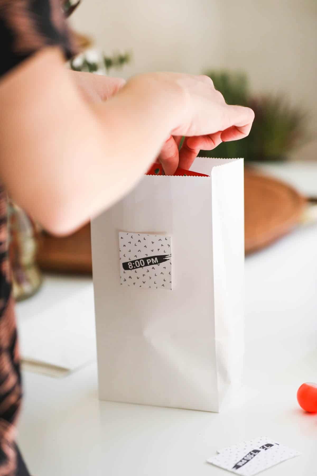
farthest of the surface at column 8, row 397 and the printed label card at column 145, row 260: The printed label card at column 145, row 260
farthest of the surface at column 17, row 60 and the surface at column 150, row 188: The surface at column 150, row 188
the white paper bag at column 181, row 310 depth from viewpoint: 78.5 cm
